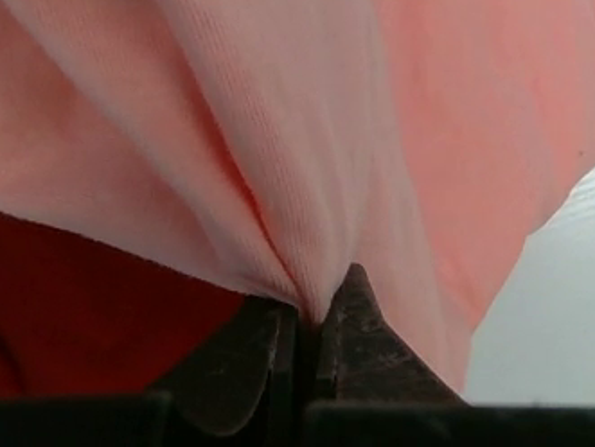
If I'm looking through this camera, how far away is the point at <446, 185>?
Somewhere near 11.3 inches.
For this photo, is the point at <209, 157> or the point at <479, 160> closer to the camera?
It's the point at <209, 157>.
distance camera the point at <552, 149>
Depth: 11.9 inches.
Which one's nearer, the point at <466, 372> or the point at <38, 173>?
The point at <38, 173>, it seems.
